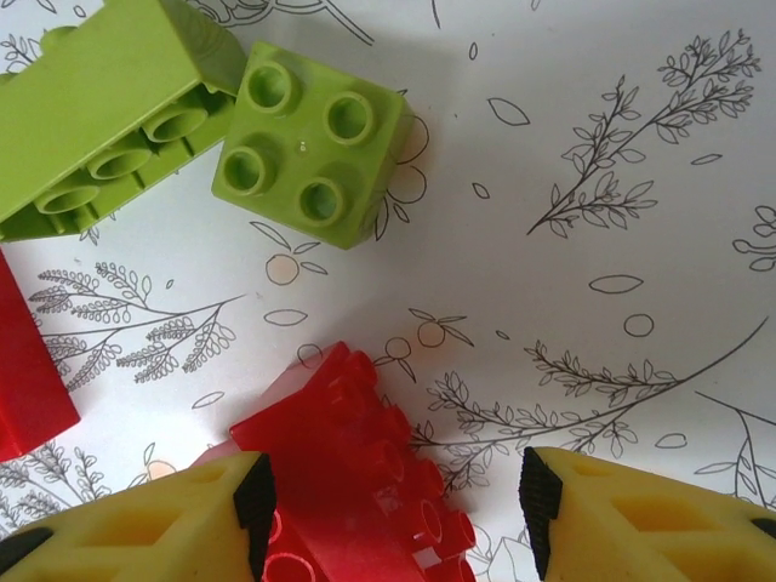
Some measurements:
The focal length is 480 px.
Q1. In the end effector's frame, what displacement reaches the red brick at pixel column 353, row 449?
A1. 8 millimetres to the left, 6 millimetres up and 0 millimetres back.

